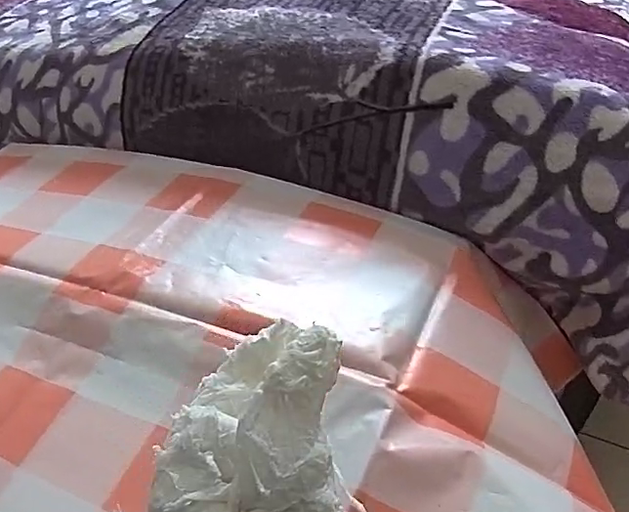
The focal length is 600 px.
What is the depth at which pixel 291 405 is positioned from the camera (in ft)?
0.347

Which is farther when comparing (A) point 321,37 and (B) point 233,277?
(A) point 321,37

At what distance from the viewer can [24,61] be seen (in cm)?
57.3

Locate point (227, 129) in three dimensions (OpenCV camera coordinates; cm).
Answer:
(-7.2, -11.1, 51.2)

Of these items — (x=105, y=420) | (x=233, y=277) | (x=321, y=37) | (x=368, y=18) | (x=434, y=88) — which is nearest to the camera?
(x=105, y=420)

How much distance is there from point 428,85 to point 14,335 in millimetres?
353

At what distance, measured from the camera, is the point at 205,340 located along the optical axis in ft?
1.101

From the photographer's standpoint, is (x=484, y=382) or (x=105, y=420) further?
(x=484, y=382)

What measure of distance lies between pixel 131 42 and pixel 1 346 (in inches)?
13.12

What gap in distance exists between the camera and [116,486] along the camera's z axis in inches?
10.65

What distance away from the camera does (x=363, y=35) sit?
1.668 feet

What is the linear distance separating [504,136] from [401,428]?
25.5 centimetres

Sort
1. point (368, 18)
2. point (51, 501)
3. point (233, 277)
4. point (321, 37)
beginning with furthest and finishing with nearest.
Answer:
point (368, 18)
point (321, 37)
point (233, 277)
point (51, 501)

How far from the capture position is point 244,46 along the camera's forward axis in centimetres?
50.4

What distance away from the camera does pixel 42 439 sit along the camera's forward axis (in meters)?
0.291

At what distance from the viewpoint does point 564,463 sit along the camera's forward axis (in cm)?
30.9

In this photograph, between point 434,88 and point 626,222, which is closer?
point 626,222

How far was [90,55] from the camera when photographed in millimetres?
549

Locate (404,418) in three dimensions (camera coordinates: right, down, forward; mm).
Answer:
(47, 81, 298)

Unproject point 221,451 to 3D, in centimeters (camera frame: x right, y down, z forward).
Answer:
(-1.6, 3.3, 9.9)

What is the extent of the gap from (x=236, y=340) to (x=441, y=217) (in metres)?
0.211

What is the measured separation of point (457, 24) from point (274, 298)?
359 millimetres

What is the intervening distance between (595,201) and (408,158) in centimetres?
14.7
